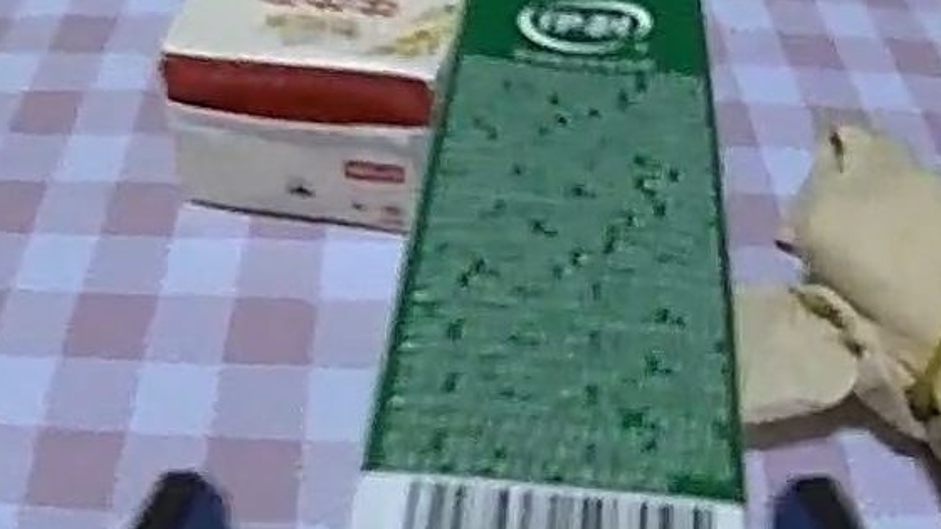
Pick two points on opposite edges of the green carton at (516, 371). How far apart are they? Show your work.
Real span ≈ 3.6 cm
Edge pixels: (382, 359), (738, 391)
Span in pixels = √((738 − 382)² + (391 − 359)²) = 357 px
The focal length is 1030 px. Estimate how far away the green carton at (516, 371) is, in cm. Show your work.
Depth = focal length × real span ÷ span in pixels = 1030 × 3.6 ÷ 357 = 10.4 cm
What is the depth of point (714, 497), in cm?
9.3
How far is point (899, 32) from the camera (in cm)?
24.6
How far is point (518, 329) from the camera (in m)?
0.107
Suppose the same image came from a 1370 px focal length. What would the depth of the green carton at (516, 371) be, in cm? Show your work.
Depth = focal length × real span ÷ span in pixels = 1370 × 3.6 ÷ 357 = 13.8 cm
